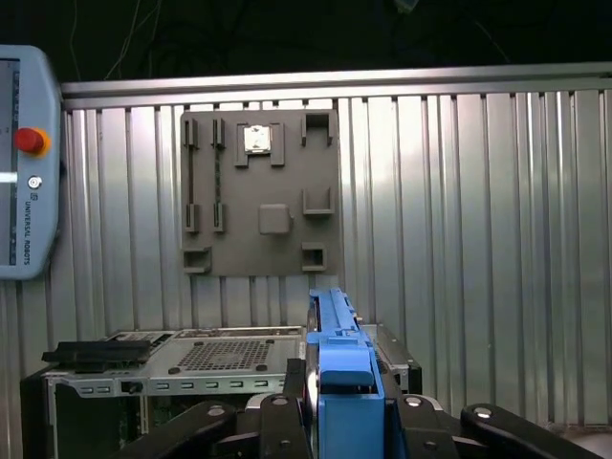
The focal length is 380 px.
Ranking the surface at (596, 40) and the pendant at (29, 163) by distance from the camera, which comes out farther? Reply in plain English. Answer: From the camera's viewpoint, the farther of the surface at (596, 40) and the pendant at (29, 163) is the surface at (596, 40).
I need to know if the surface at (494, 183) is closer than 10in to the camera. Reply YES or NO. Answer: NO.
What's the distance to the surface at (605, 301) from the camera position, in inches? Reply in plain English. Answer: The camera is separated from the surface at (605, 301) by 20.1in.
What depth does the camera see the surface at (250, 385) at, in inches? Reply in plain English. Answer: The scene depth at the surface at (250, 385) is 13.2in.
How do the surface at (278, 270) and the surface at (501, 52) compare, which is closer to the camera? Reply in plain English. Answer: Of the surface at (278, 270) and the surface at (501, 52), nearest the camera position is the surface at (278, 270).
Less than 10in from the camera: is that where the surface at (403, 249) is? Reply YES or NO. Answer: NO.
